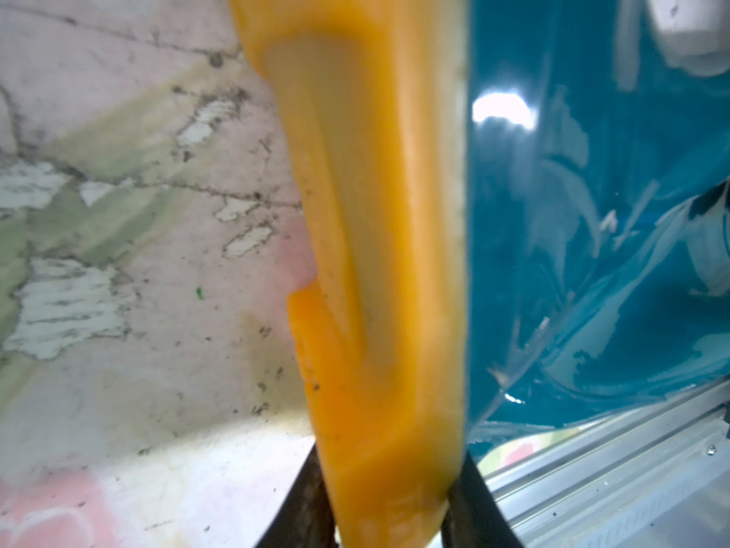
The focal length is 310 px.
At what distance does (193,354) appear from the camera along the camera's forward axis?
0.333 feet

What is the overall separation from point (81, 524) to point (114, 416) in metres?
0.038

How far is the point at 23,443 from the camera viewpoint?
0.312 feet

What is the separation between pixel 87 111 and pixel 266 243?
4.9 cm

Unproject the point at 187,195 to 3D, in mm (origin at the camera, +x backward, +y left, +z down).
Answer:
(-89, 49, -20)

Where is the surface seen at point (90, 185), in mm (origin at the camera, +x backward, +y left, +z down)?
(-82, 69, -21)

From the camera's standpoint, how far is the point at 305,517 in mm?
65

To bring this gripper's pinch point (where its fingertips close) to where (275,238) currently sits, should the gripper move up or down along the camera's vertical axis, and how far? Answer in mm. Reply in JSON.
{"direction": "up", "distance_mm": 59}

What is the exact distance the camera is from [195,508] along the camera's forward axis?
0.117 meters

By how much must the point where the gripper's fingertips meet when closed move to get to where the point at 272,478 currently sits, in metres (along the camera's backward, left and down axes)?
(-0.028, 0.043, 0.026)

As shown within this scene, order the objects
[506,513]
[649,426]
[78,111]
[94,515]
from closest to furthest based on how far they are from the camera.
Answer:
[78,111]
[94,515]
[506,513]
[649,426]

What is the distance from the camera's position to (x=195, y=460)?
0.112 metres

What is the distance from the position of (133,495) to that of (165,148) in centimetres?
10.5

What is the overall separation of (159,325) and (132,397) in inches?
0.92

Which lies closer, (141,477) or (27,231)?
(27,231)

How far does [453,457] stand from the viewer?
71 mm

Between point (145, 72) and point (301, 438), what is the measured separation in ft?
0.389

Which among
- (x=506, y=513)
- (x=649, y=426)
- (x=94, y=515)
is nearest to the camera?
(x=94, y=515)

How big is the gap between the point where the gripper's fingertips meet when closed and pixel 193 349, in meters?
0.066

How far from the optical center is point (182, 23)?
78mm

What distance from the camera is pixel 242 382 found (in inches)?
4.29

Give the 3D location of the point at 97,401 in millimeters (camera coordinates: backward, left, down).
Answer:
(-98, 78, 35)

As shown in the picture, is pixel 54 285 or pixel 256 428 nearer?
pixel 54 285

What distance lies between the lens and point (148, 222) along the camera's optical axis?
88mm

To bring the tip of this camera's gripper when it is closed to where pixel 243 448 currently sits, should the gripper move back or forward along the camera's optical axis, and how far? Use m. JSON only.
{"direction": "forward", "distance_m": 0.020}

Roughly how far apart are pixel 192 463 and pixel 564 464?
0.692 feet

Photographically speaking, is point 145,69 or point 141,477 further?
point 141,477
